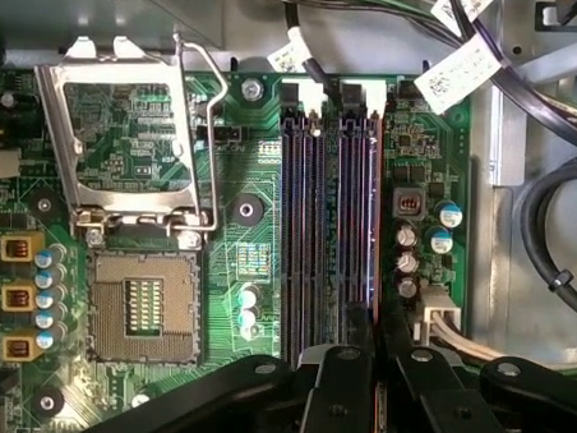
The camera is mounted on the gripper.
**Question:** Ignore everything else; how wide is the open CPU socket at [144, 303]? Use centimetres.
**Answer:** 4.0 centimetres

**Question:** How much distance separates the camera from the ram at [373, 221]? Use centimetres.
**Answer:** 17.2 centimetres

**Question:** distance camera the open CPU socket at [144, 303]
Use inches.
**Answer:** 7.3 inches

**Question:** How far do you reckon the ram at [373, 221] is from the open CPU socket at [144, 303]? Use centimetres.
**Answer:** 9.1 centimetres

